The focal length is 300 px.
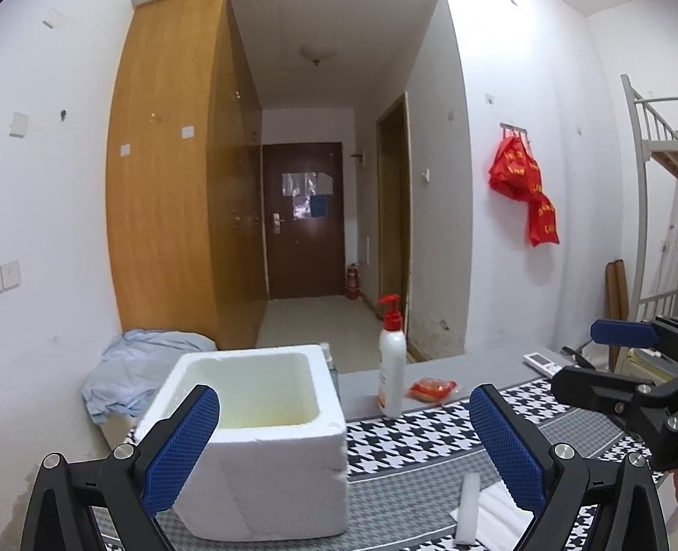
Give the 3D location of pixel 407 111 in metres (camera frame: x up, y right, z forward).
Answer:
(1.237, 0.502, 2.001)

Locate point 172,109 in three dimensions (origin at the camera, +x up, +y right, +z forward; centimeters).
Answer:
(82.7, -80.9, 116.1)

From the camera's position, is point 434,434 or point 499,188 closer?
point 434,434

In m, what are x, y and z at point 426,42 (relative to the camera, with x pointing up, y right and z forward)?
(1.563, 0.564, 1.511)

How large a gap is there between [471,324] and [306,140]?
3180 mm

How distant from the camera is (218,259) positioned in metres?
1.483

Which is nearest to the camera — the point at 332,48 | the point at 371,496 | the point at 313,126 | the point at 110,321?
the point at 371,496

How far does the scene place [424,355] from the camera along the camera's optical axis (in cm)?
203.7

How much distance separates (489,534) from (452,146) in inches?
66.10

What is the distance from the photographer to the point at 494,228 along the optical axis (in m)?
1.403

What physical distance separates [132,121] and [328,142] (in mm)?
2888

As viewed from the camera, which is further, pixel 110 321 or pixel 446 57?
pixel 446 57

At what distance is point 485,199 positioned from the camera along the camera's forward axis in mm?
1368

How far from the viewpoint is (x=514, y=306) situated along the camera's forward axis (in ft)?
4.952

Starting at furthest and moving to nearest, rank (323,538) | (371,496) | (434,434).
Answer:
1. (434,434)
2. (371,496)
3. (323,538)

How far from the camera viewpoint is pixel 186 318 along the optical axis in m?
1.371

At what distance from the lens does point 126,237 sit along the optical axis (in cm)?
124.4

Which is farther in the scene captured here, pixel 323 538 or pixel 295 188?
pixel 295 188

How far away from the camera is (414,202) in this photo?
2084 mm

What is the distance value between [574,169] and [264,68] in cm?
271.6

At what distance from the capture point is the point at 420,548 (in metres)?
0.208

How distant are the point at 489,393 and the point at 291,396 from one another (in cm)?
30.4

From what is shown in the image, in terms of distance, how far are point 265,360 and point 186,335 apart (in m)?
1.193
